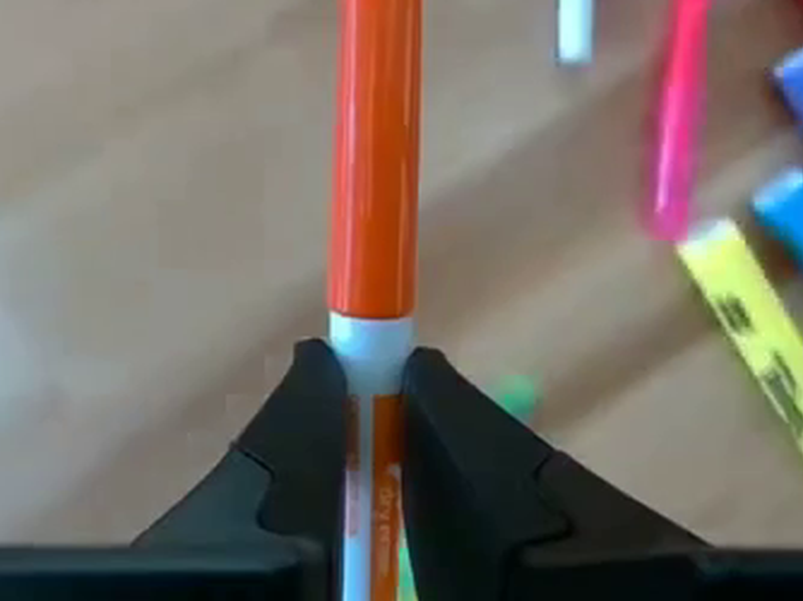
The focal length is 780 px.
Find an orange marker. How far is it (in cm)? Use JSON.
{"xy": [376, 203], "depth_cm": 9.5}
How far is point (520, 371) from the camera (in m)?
0.25
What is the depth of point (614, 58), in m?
0.24
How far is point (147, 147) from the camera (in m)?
0.23
